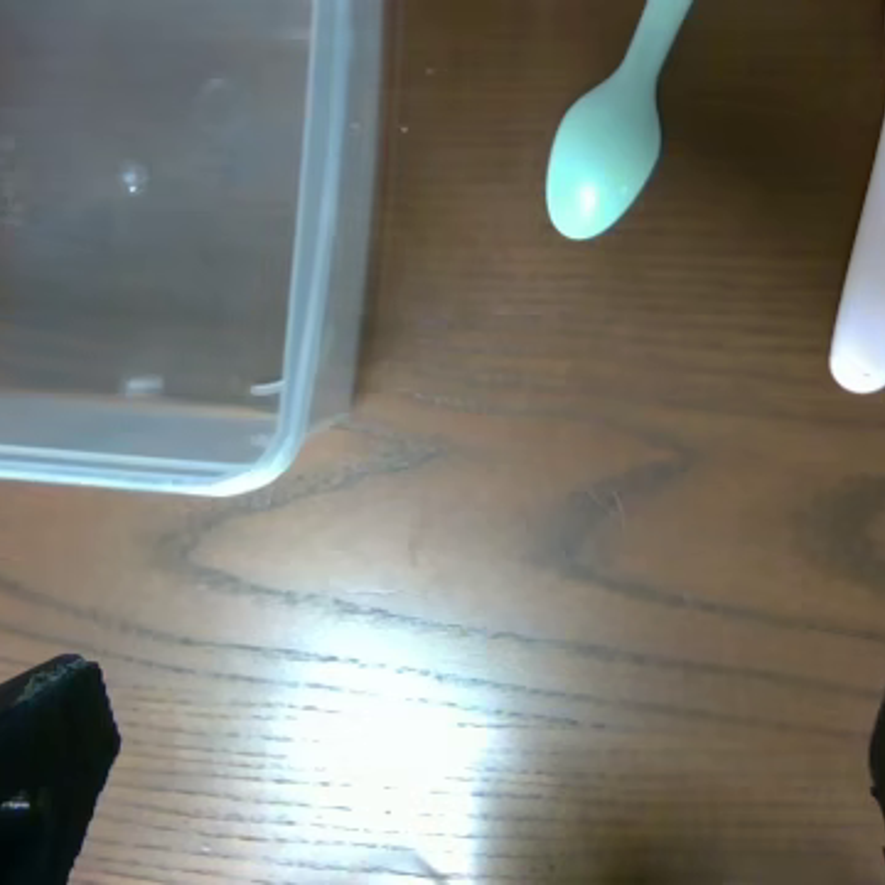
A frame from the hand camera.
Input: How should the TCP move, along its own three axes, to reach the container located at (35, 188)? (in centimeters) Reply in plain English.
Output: Shift 16.1 cm left, 3.5 cm up and 22.2 cm forward.
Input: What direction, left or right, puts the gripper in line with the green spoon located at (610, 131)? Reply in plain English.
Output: Should be right.
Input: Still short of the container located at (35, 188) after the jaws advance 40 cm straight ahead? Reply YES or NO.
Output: NO
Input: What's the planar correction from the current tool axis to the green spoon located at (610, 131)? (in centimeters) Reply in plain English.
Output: You'd move 4.1 cm right and 5.5 cm up.
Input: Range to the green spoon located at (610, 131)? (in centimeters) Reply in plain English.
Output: It's roughly 25.5 cm from the lens.
